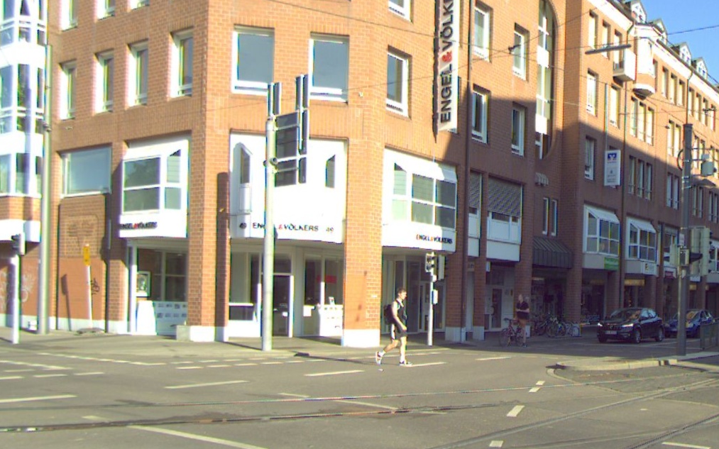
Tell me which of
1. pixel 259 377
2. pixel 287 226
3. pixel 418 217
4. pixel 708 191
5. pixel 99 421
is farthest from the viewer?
pixel 708 191

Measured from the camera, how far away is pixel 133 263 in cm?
2655

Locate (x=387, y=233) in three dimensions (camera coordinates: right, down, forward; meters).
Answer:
(0.98, 0.31, 24.16)

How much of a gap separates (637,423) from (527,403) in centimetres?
175

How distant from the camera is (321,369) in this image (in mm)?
13652

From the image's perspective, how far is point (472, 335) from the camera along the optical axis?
2672 centimetres

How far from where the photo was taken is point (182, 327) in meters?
22.9

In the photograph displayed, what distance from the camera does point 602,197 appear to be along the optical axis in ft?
119

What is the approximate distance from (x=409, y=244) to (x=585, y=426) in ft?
61.8

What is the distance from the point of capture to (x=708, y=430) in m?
7.12

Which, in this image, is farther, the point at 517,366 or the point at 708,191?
the point at 708,191

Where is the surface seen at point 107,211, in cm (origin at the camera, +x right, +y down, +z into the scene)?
(-867, -34, 2656)

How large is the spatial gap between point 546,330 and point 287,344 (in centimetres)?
1445

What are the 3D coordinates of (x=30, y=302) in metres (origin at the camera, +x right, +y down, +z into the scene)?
(-12.56, 3.02, 29.56)

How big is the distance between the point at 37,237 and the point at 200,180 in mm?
7142

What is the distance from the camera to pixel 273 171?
20802 millimetres

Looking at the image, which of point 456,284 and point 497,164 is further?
point 497,164

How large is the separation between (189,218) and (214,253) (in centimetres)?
138

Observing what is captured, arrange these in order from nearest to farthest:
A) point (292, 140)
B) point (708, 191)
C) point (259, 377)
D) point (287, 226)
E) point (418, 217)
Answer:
point (259, 377), point (292, 140), point (287, 226), point (418, 217), point (708, 191)

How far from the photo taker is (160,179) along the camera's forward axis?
24032mm

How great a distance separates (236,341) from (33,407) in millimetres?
12187

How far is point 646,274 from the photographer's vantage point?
40.8 m

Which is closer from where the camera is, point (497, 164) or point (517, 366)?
point (517, 366)
